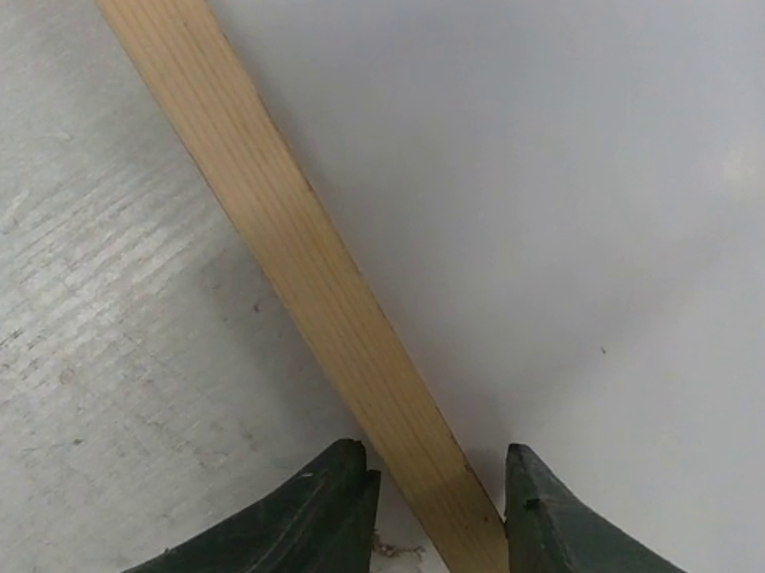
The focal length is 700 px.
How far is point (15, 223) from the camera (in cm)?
12.6
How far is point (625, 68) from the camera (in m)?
0.15
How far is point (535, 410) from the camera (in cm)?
16.1
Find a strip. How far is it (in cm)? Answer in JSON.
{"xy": [160, 13], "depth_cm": 11.0}
